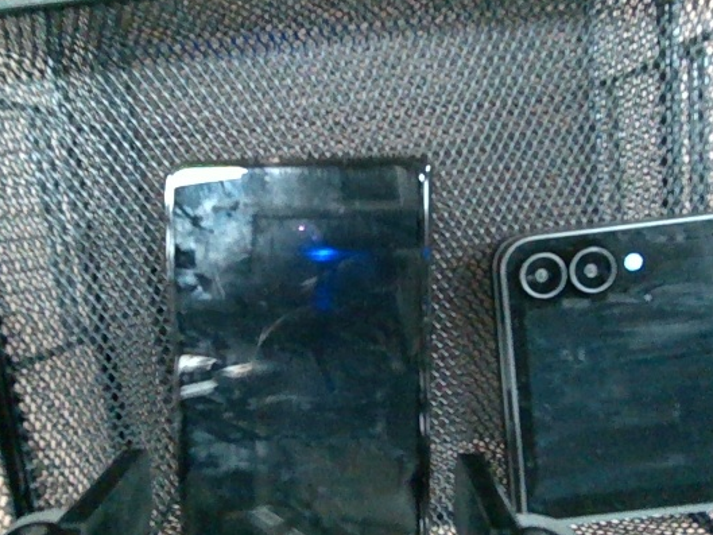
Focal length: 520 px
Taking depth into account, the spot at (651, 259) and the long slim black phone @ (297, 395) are 10.2 centimetres apart.
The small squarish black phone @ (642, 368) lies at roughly 14.3 centimetres from the camera.
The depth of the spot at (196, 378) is 13.8 centimetres.
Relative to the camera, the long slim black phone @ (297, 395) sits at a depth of 14.0 centimetres.
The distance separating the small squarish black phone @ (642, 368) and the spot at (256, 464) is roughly 10.8 centimetres.
